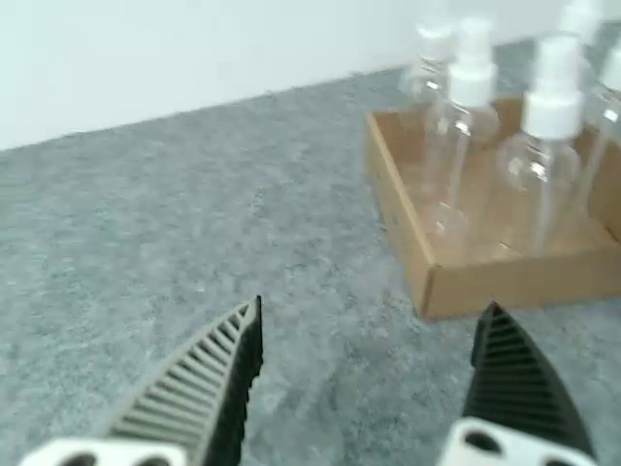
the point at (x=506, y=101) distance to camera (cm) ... 37.2
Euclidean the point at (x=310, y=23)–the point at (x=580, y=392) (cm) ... 44.6
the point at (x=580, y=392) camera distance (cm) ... 23.8
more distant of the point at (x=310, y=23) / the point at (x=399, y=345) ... point at (x=310, y=23)
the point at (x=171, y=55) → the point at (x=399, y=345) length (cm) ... 40.4
